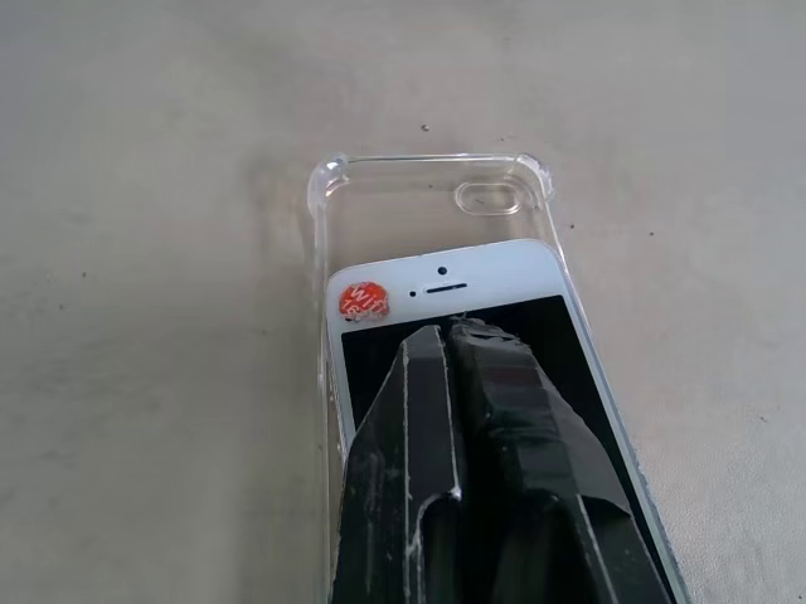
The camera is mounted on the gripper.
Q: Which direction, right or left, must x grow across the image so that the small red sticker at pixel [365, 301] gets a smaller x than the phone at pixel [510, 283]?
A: right
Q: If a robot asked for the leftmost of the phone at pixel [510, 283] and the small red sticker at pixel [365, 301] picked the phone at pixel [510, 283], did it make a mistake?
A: yes
